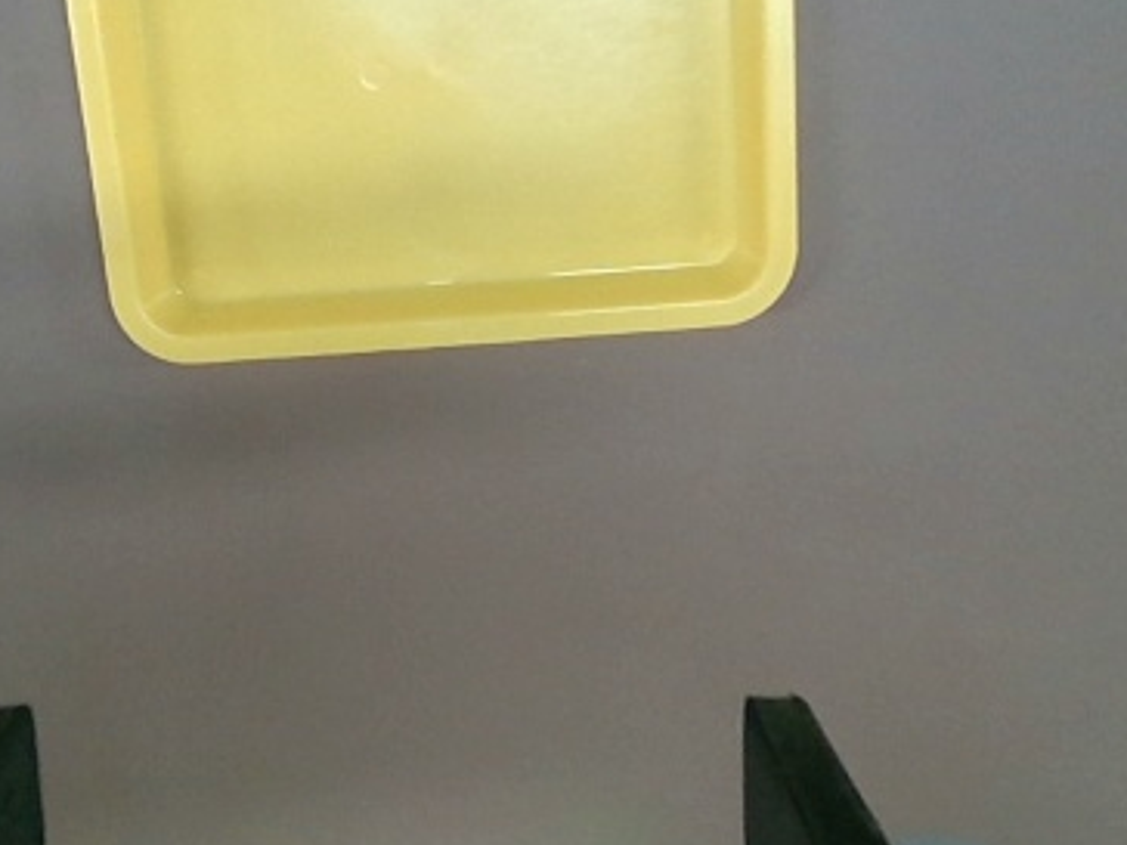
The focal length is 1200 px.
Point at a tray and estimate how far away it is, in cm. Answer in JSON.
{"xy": [435, 41], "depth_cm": 57.5}
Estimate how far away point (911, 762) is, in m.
0.664
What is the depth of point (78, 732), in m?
0.667
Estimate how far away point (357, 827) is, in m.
0.679
